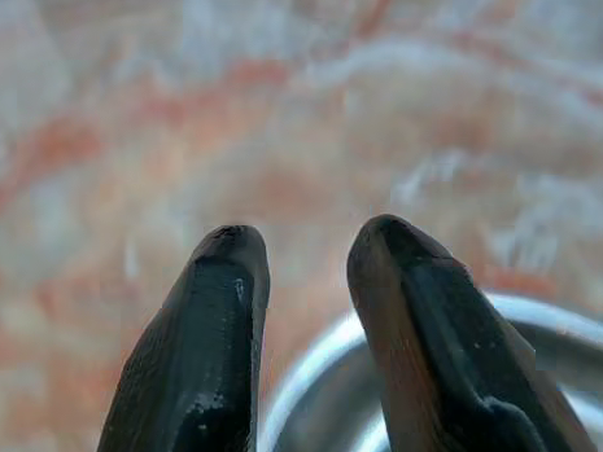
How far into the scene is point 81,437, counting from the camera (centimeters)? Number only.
21.3
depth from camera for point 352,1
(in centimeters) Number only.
47.2
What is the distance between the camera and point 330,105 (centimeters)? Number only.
36.1
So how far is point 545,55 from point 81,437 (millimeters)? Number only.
393
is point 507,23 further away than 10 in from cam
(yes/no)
Yes.
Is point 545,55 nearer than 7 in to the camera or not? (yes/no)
No.
